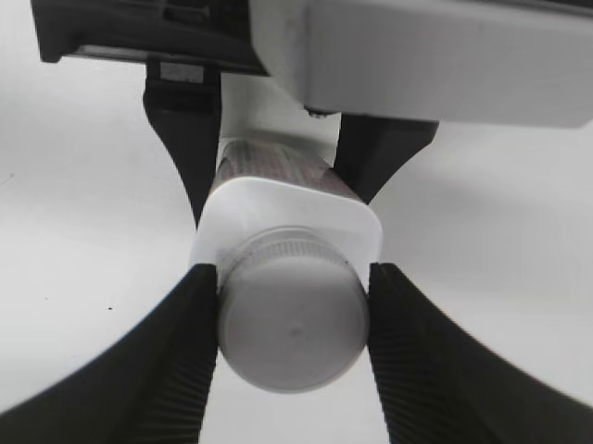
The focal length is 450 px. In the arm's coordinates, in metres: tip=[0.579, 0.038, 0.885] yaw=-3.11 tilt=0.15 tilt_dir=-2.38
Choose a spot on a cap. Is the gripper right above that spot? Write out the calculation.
Cap: at (292, 319)
Going straight down, the gripper lands at: (294, 300)
Gap right in the picture ≈ -0.002 m
Gap up in the picture ≈ 0.003 m
Picture right, in the arm's axes = (cos(yaw), sin(yaw)) = (cos(-3.11), sin(-3.11)) = (-1.000, -0.032)
Picture up, in the arm's axes = (-sin(yaw), cos(yaw)) = (0.032, -1.000)
Move = gap right * picture right + gap up * picture up = -0.002 * (-1.000, -0.032) + 0.003 * (0.032, -1.000) = (0.002, -0.003) m
New position = tip + move = (0.579, 0.038) + (0.002, -0.003) = (0.581, 0.035) m
Distance to move = sqrt(0.002^2 + (-0.003)^2) = 0.004 m
Lined up (within 0.02 m)? 0.004 < 0.02, so yes
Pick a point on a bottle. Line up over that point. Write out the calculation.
Bottle: at (269, 199)
Going straight down, the gripper lands at: (294, 300)
Gap right in the picture ≈ -0.005 m
Gap up in the picture ≈ 0.024 m
Picture right, in the arm's axes = (cos(yaw), sin(yaw)) = (cos(-3.11), sin(-3.11)) = (-1.000, -0.032)
Picture up, in the arm's axes = (-sin(yaw), cos(yaw)) = (0.032, -1.000)
Move = gap right * picture right + gap up * picture up = -0.005 * (-1.000, -0.032) + 0.024 * (0.032, -1.000) = (0.006, -0.024) m
New position = tip + move = (0.579, 0.038) + (0.006, -0.024) = (0.585, 0.014) m
Distance to move = sqrt(0.006^2 + (-0.024)^2) = 0.025 m
Already lined up (within 0.02 m)? 0.025 >= 0.02, so no
